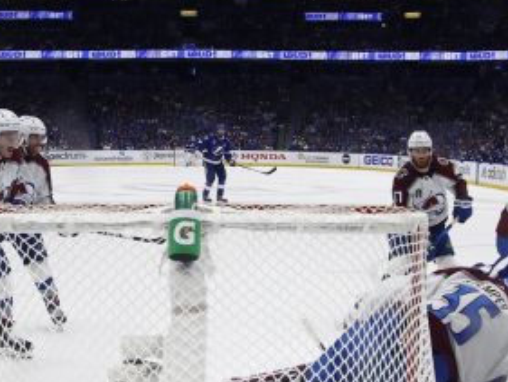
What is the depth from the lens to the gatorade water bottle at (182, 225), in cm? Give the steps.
Edges: (184, 183), (184, 263)
Physical span parallel to the image plane ~ 19.7 cm
Span in pixels = 263 - 183 = 80 px
Focal length ~ 970 px
Distance = focal length * physical span / span in pixels = 970 * 19.7 / 80 = 238.9 cm
